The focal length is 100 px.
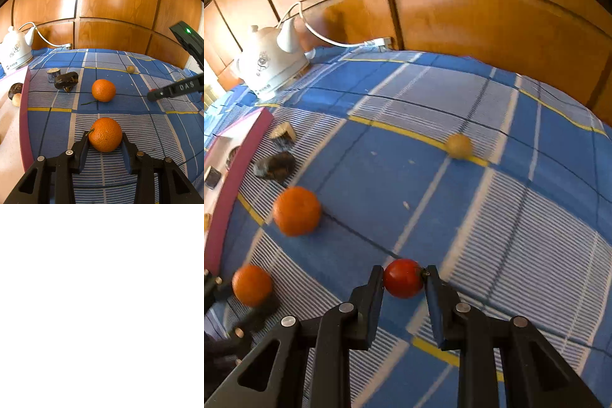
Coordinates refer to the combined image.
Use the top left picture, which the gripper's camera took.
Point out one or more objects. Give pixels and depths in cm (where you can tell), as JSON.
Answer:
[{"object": "blue checked cloth", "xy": [136, 125], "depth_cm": 14.1}, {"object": "small yellowish fruit", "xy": [130, 69], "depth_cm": 25.9}, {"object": "dark round fruit", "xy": [15, 90]}, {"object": "orange", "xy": [106, 141], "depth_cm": 8.8}, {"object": "pink-rimmed tray", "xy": [24, 110], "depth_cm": 11.5}, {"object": "white kettle", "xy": [15, 50]}]

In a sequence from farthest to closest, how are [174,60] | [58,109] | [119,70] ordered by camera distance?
[174,60]
[119,70]
[58,109]

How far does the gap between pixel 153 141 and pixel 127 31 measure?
486 millimetres

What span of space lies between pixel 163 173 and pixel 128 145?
44 millimetres

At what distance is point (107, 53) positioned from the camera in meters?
0.370

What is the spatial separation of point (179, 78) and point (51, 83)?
43.9 centimetres

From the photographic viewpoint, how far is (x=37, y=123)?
121 millimetres

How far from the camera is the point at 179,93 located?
8.8cm

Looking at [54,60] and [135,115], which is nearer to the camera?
[135,115]

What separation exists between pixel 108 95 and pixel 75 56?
0.254 meters

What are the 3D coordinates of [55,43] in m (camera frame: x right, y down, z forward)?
(-0.234, -0.301, 0.383)

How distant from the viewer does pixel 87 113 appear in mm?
148

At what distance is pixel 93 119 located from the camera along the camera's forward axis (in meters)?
0.142

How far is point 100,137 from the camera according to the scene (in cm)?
8.9

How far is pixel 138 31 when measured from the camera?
1.218 feet

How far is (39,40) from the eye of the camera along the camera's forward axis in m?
0.346

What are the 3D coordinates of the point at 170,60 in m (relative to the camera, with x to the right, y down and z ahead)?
(0.449, -0.289, 0.480)

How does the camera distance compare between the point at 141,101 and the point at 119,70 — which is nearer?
the point at 141,101
